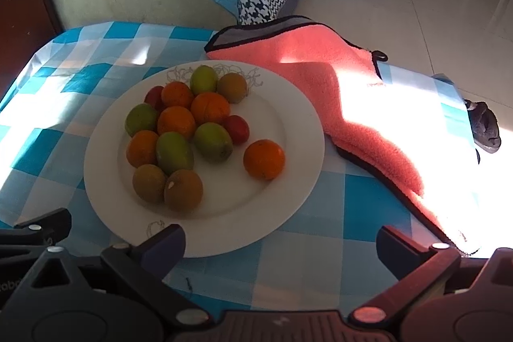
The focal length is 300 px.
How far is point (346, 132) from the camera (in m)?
0.241
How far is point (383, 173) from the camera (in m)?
0.231
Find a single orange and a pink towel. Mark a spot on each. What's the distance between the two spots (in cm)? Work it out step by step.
Single orange: at (264, 158), depth ≈ 21.5 cm
Pink towel: at (337, 87), depth ≈ 26.7 cm
Difference in the image plane ≈ 9.1 cm
Depth difference = 26.7 - 21.5 = 5.2 cm
Total distance = √(difference in the image plane² + depth difference²) = √(9.1² + 5.2²) = 10.5 cm
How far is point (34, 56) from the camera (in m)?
0.338
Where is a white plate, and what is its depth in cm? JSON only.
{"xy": [285, 111], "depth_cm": 26.7}
